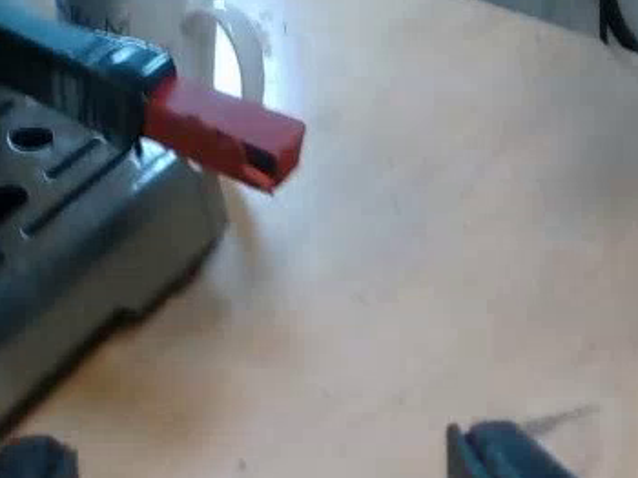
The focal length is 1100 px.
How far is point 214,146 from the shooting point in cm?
32.6

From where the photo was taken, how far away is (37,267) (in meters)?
0.410

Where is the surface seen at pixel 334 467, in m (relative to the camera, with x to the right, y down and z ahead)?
(0.006, 0.088, 0.423)

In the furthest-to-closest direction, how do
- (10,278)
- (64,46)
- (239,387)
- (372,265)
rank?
(372,265)
(239,387)
(10,278)
(64,46)

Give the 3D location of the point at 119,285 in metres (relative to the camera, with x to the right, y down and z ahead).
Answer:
(-0.080, 0.019, 0.441)

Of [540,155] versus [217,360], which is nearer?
[217,360]

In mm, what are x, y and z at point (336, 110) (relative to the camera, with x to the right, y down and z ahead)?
(9, -71, 611)

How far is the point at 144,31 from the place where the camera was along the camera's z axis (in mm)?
521

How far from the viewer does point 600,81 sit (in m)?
0.659

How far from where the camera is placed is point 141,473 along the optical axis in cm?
41.1

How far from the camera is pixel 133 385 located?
1.459ft

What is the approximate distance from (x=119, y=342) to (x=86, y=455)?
2.39 inches

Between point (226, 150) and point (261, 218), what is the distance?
210 mm

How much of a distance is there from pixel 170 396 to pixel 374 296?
0.109m

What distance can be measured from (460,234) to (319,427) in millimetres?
144

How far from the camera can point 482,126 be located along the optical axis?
2.004 ft

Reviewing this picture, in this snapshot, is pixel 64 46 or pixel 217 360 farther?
pixel 217 360

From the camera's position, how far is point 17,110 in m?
0.485

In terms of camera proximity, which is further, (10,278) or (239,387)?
(239,387)

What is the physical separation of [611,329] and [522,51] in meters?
0.235

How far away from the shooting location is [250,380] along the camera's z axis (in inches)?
17.83

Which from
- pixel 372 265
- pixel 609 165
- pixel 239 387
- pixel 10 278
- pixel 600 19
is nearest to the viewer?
pixel 10 278

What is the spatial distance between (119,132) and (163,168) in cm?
12.3
